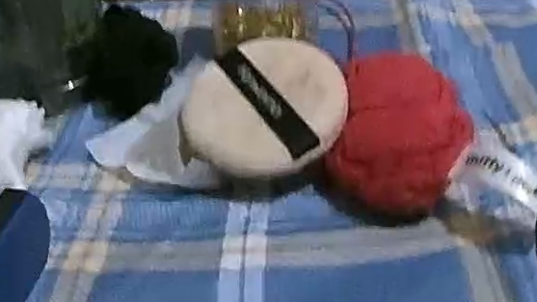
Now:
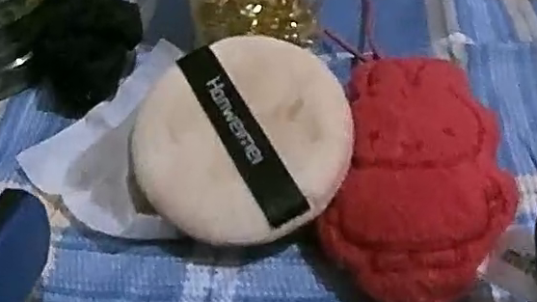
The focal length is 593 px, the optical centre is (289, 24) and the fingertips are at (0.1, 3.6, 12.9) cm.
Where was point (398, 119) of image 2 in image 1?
[380, 82]
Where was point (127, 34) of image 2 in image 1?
[168, 54]
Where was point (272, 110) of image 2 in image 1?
[287, 81]
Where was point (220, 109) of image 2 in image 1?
[248, 85]
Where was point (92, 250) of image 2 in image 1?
[151, 201]
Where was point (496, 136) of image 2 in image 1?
[456, 94]
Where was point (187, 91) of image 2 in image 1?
[223, 76]
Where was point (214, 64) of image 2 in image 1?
[241, 57]
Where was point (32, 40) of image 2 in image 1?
[87, 64]
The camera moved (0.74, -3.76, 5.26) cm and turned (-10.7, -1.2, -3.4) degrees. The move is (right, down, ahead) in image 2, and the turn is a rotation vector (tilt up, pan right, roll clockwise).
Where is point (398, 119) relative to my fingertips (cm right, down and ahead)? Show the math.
Match in image 1: (380, 82)
Lens distortion: small
Corrected for the turn = (380, 82) rotated by (10.7, 1.2, 3.4) degrees = (392, -23)
Shift in y = -23 - 119 = -142 px
Pixels from centre = -23 - 24 = -47 px
Depth = (focal length * move down - pixels from centre * move ahead) / shift = (593 * (-3.76) - (-47) * 5.26) / (-142) = (-2229.68 - (-247.22)) / (-142) = -1982.46 / (-142) = 14.0 cm
Right of the camera = (x - centre x) * depth / focal length = (398 - 289) * 14.0 / 593 = 2.6 cm
Down from the camera = (y - centre y) * depth / focal length = (119 - 24) * 14.0 / 593 = 2.2 cm
Offset = (right, down, depth) - fingertips = (2.6, 2.2, 14.0) - (0.1, 3.6, 12.9) = (2.5, -1.4, 1.1) cm
Would the fingertips close on that exact spot? maybe
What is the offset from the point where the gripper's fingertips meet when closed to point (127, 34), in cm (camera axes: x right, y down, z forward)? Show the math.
Match in image 1: (168, 54)
Lens distortion: small
Corrected for the turn = (168, 54) rotated by (10.7, 1.2, 3.4) degrees = (182, -64)
Shift in y = -64 - 34 = -98 px
Pixels from centre = -64 - 24 = -88 px
Depth = (focal length * move down - pixels from centre * move ahead) / shift = (593 * (-3.76) - (-88) * 5.26) / (-98) = (-2229.68 - (-462.88)) / (-98) = -1766.8 / (-98) = 18.0 cm
Right of the camera ~ -5.1 cm
Down from the camera ~ 0.3 cm
Offset = (right, down, depth) - fingertips = (-5.1, 0.3, 18.0) - (0.1, 3.6, 12.9) = (-5.2, -3.3, 5.1) cm
Would the fingertips close on that exact spot? no
